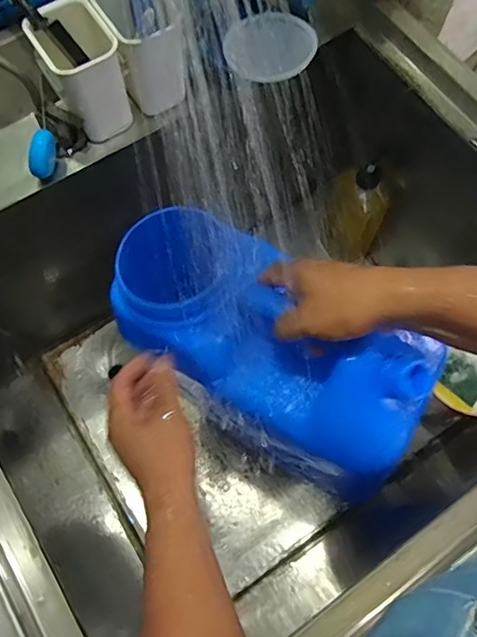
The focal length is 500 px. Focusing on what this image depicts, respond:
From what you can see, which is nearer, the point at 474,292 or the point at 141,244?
the point at 474,292

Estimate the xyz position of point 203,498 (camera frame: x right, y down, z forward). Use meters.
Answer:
(-0.058, 0.299, 0.836)

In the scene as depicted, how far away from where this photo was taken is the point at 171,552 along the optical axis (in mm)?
372

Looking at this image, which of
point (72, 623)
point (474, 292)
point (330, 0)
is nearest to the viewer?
point (474, 292)

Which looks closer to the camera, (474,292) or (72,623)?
(474,292)

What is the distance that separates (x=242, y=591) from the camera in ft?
2.545

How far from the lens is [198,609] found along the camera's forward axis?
1.138 ft

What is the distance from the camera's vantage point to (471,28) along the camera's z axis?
26.15 inches

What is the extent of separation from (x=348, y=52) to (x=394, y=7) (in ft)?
0.249

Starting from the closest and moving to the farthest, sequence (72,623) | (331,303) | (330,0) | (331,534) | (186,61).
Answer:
(331,303) < (72,623) < (186,61) < (330,0) < (331,534)

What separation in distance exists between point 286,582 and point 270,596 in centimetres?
3.3

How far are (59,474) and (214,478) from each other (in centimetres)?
26.3

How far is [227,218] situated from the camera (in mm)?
667

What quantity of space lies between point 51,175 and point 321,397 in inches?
15.39

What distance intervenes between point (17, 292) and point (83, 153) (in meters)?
0.340

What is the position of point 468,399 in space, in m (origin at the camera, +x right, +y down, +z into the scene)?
(0.345, 0.122, 0.739)

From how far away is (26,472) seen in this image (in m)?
0.843

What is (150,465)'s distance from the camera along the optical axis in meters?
0.407

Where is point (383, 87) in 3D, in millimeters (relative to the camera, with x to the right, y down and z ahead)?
(197, -315, 673)

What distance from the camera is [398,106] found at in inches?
26.61

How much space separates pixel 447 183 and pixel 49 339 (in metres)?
0.734

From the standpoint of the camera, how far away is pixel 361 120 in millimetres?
713

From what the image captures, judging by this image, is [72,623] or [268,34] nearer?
[72,623]
